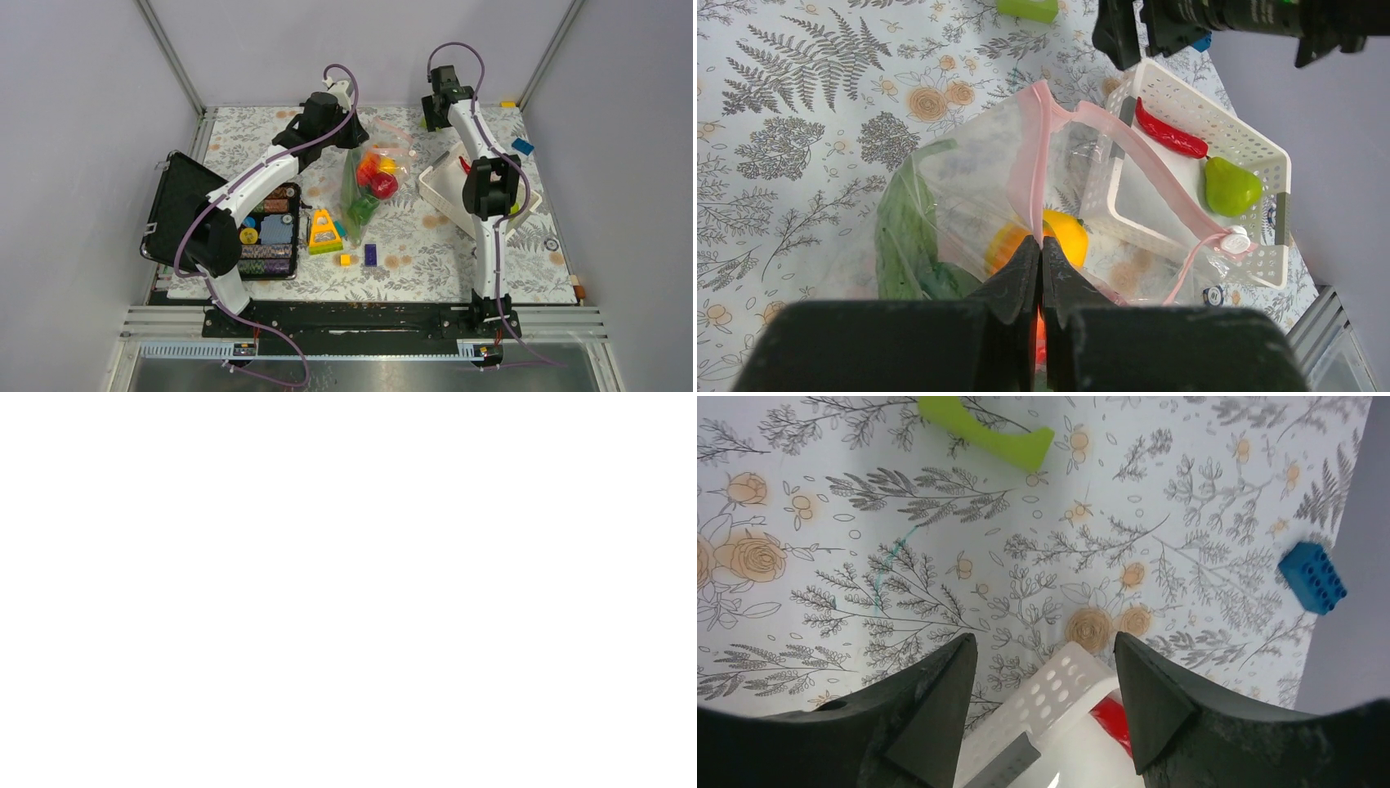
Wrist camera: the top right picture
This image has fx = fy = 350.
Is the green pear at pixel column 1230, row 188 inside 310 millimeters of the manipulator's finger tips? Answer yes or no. no
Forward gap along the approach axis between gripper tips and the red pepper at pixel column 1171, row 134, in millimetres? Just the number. 312
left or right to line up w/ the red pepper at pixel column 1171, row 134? right
